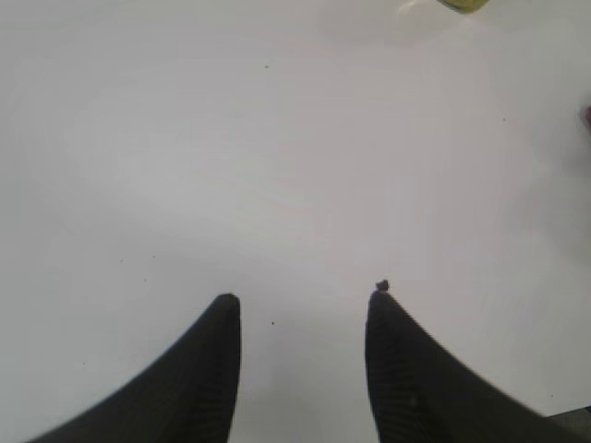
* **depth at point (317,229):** 33.5 centimeters
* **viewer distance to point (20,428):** 29.5 centimeters
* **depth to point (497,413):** 6.8 centimeters
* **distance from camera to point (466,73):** 36.1 centimeters
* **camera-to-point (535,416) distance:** 6.8 centimeters
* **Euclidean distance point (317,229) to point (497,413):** 26.7 centimeters
